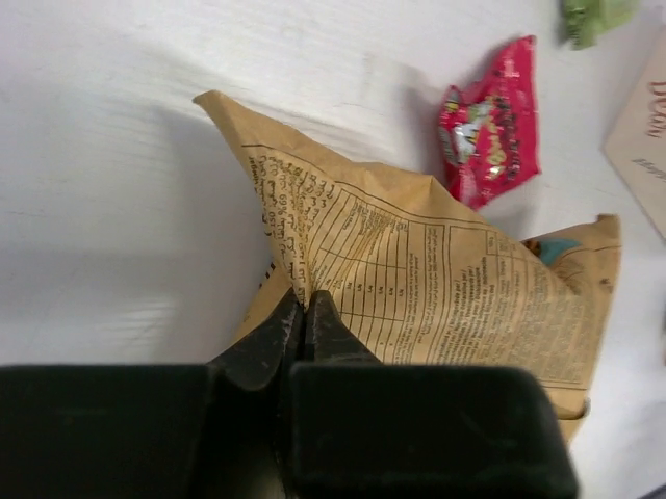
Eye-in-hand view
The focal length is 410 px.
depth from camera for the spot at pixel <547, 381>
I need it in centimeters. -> 20 cm
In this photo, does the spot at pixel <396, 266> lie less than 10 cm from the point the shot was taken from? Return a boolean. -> false
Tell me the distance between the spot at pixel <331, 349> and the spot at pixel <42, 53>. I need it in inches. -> 6 in
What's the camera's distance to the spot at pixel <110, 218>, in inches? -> 6 in
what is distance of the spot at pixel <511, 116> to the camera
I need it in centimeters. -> 25 cm
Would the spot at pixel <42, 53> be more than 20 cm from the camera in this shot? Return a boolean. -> false
